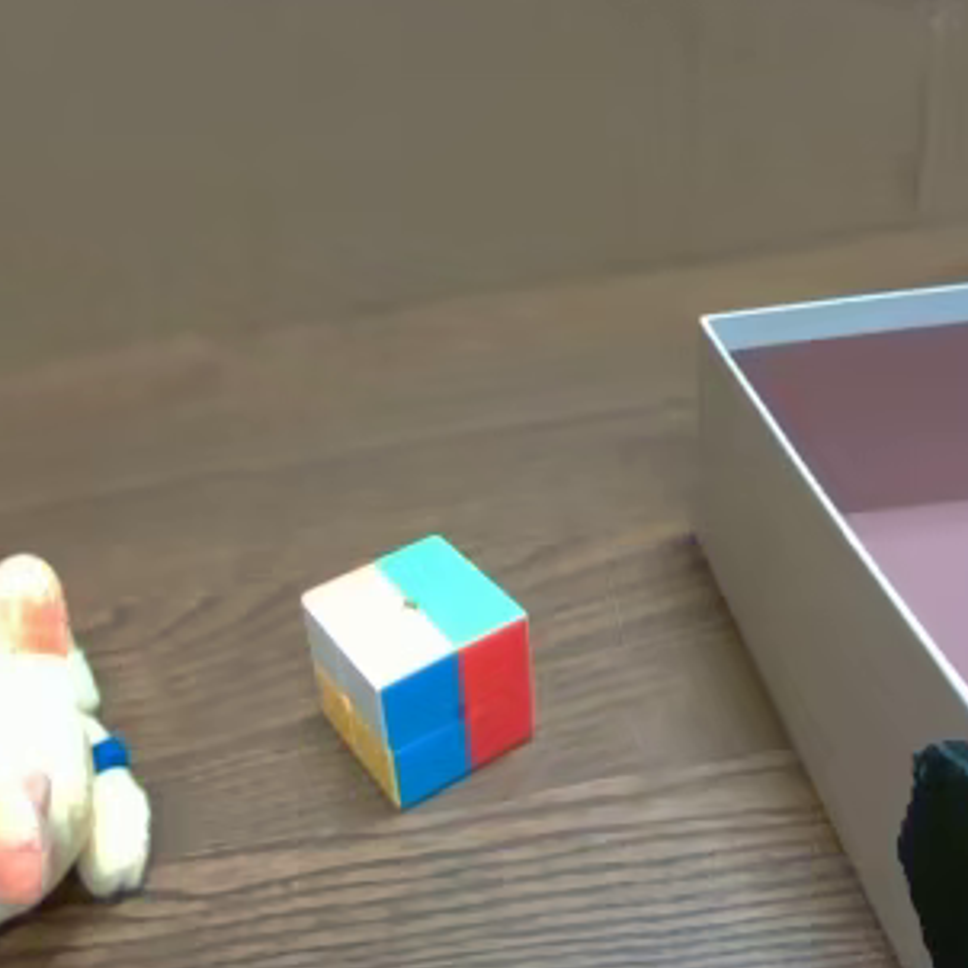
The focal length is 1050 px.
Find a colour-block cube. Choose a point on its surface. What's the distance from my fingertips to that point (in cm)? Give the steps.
Where the fingertips would meet: at (392, 774), depth ≈ 9.5 cm
Colour-block cube: at (418, 629), depth ≈ 29.1 cm
Forward = object depth − fingertip depth = 29.1 − 9.5 = 19.6 cm
Right of the fingertips ≈ 0.5 cm
Down from the fingertips ≈ 2.8 cm
Straight-line distance = √(forward² + right² + down²) = √(19.6² + 0.5² + 2.8²) = 19.8 cm
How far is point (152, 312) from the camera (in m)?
0.599
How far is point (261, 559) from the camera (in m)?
0.408
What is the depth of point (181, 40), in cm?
53.3
